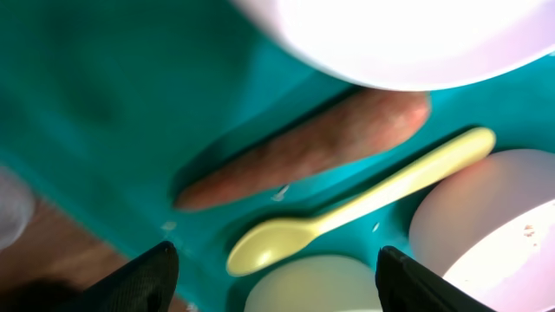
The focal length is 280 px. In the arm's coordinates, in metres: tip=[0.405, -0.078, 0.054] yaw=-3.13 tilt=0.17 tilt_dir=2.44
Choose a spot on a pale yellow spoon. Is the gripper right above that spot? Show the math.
Pale yellow spoon: at (364, 204)
Going straight down, the gripper lands at: (266, 189)
Gap right in the picture ≈ 0.054 m
Gap up in the picture ≈ -0.024 m
Picture right, in the arm's axes = (cos(yaw), sin(yaw)) = (cos(-3.13), sin(-3.13)) = (-1.000, -0.012)
Picture up, in the arm's axes = (-sin(yaw), cos(yaw)) = (0.012, -1.000)
Move = gap right × picture right + gap up × picture up = 0.054 × (-1.000, -0.012) + (-0.024) × (0.012, -1.000) = (-0.054, 0.023) m
Target = tip + move = (0.405, -0.078) + (-0.054, 0.023) = (0.351, -0.055) m
Length of the move = √((-0.054)² + 0.023²) = 0.059 m
Lined up (within 0.02 m)? 0.059 ≥ 0.02, so no
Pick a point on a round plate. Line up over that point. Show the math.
Round plate: at (408, 35)
Going straight down, the gripper lands at: (266, 189)
Gap right in the picture ≈ 0.056 m
Gap up in the picture ≈ 0.062 m
Picture right, in the arm's axes = (cos(yaw), sin(yaw)) = (cos(-3.13), sin(-3.13)) = (-1.000, -0.012)
Picture up, in the arm's axes = (-sin(yaw), cos(yaw)) = (0.012, -1.000)
Move = gap right × picture right + gap up × picture up = 0.056 × (-1.000, -0.012) + 0.062 × (0.012, -1.000) = (-0.055, -0.063) m
Target = tip + move = (0.405, -0.078) + (-0.055, -0.063) = (0.350, -0.141) m
Length of the move = √((-0.055)² + (-0.063)²) = 0.084 m
Lined up already (within 0.02 m)? 0.084 ≥ 0.02, so no
